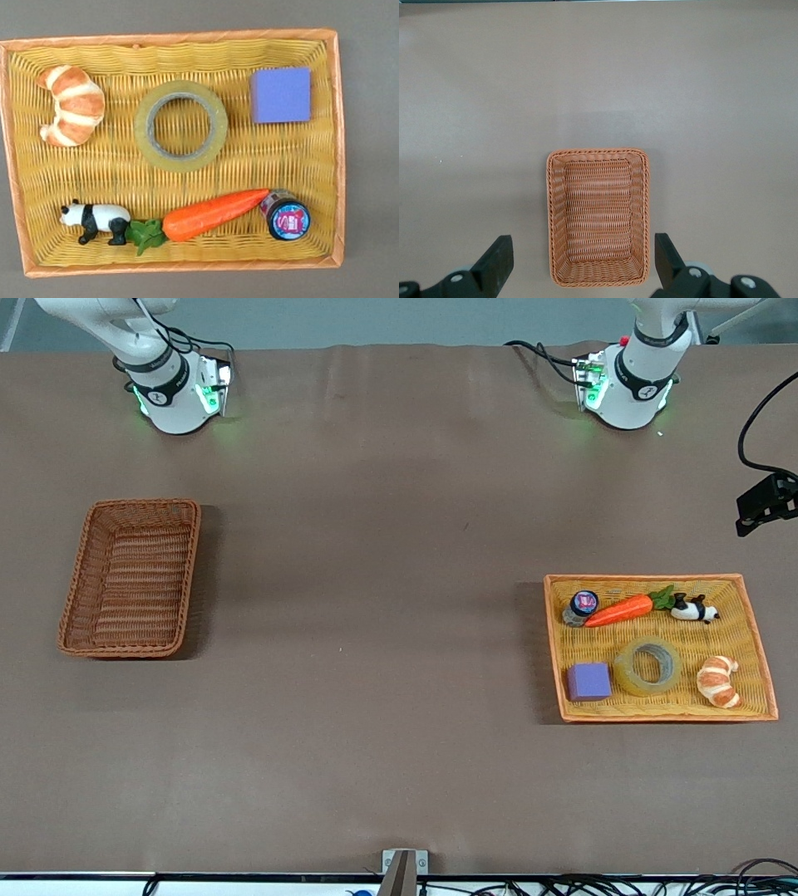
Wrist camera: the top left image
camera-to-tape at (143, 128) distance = 53.5 cm.
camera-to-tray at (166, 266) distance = 54.7 cm.
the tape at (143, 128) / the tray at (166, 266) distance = 17.1 cm.
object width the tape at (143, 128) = 11.3 cm.
